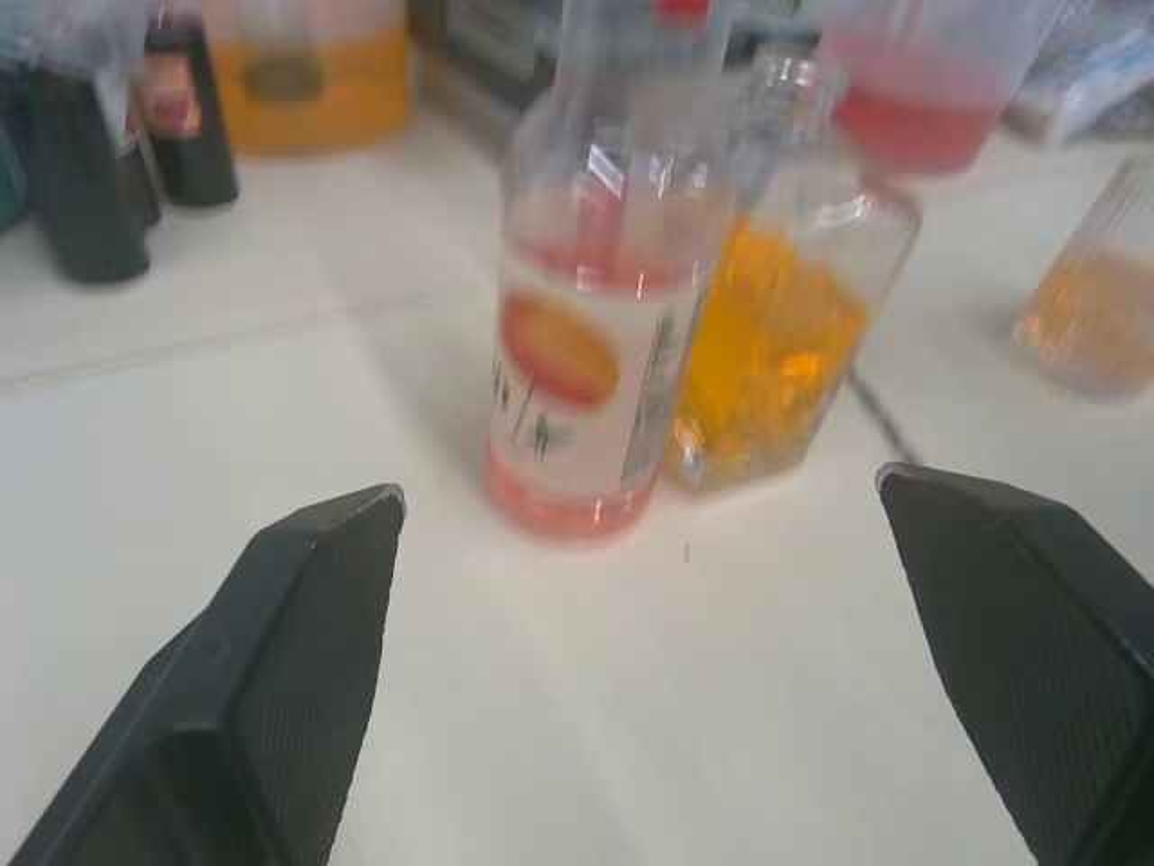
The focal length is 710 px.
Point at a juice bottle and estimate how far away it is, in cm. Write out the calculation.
Position in the image: (588, 343)
Edge pixels: (503, 259), (709, 274)
Size in the image = √((709 - 503)² + (274 - 259)²) = 207 px
True size ≈ 5.5 cm
Depth = focal length · true size / size in the image = 710 · 5.5 / 207 = 18.9 cm
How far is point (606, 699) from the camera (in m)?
0.200
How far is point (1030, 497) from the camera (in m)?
0.079
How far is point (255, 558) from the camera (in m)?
0.072
